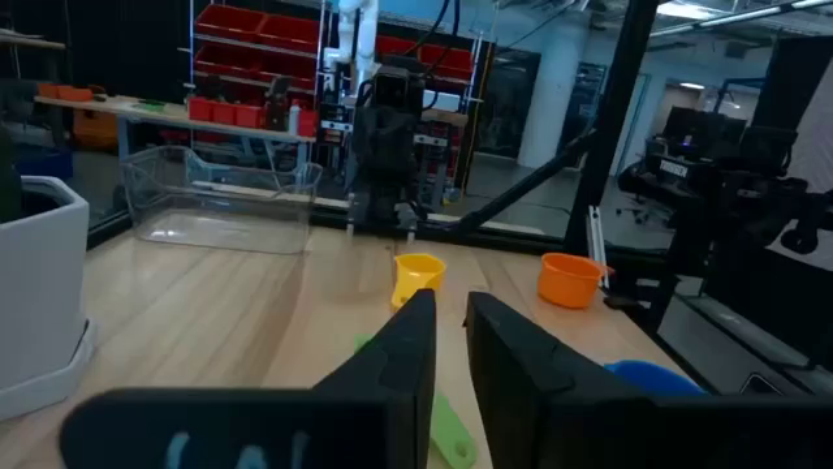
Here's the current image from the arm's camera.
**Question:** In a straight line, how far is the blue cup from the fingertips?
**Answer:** Around 358 mm.

